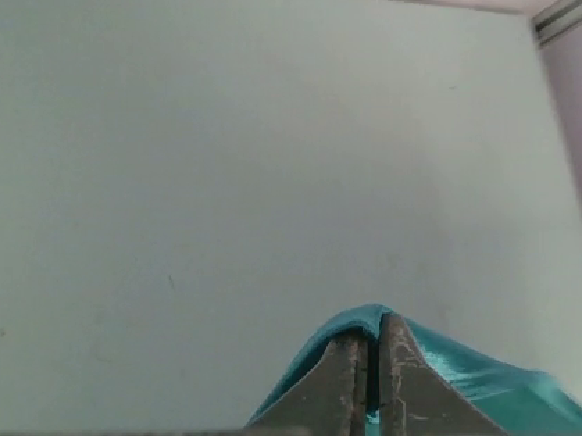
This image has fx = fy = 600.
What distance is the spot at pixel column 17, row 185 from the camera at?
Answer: Around 15.8 inches.
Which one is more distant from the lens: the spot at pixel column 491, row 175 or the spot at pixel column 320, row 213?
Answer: It's the spot at pixel column 491, row 175.
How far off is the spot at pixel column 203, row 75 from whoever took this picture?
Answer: It's roughly 18.7 inches from the lens.
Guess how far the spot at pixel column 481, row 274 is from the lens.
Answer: Looks like 21.8 inches.
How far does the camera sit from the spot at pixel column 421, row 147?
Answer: That's 22.0 inches.
